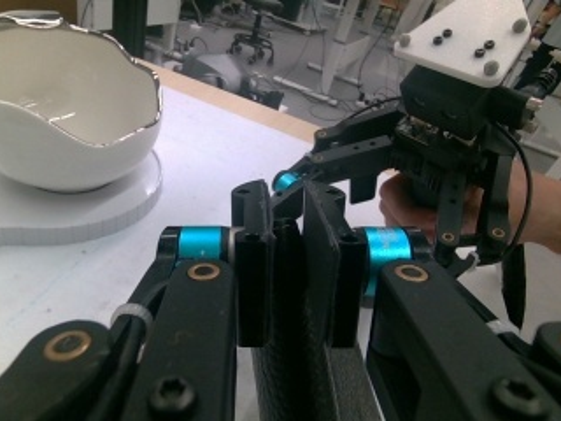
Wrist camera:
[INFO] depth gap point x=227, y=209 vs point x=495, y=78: 6.4 inches
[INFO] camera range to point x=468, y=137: 8.0 inches
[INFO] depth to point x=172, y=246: 3.4 inches
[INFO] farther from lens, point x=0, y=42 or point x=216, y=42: point x=216, y=42
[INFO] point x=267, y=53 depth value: 125.8 inches
